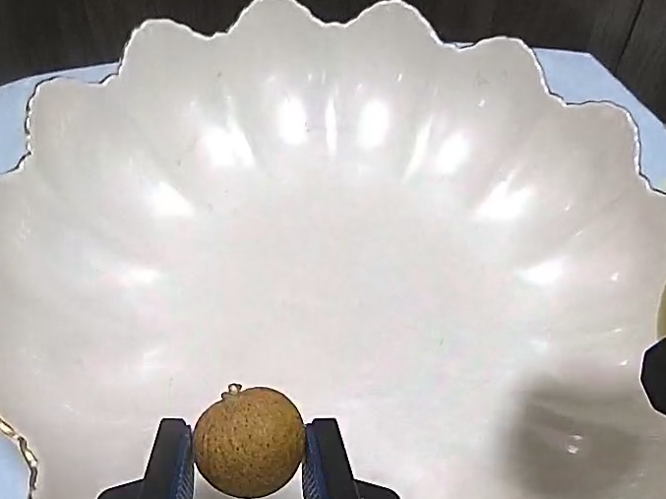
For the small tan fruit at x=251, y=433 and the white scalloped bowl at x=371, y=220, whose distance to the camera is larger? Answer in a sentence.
Comparing how far the small tan fruit at x=251, y=433 and the white scalloped bowl at x=371, y=220 are from the camera, the farther is the white scalloped bowl.

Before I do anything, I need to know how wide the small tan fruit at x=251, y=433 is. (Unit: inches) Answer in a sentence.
The width across the small tan fruit at x=251, y=433 works out to 0.9in.

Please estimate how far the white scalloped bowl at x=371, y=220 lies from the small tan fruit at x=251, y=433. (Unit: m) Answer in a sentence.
A straight line from the white scalloped bowl at x=371, y=220 to the small tan fruit at x=251, y=433 would be 0.182m long.

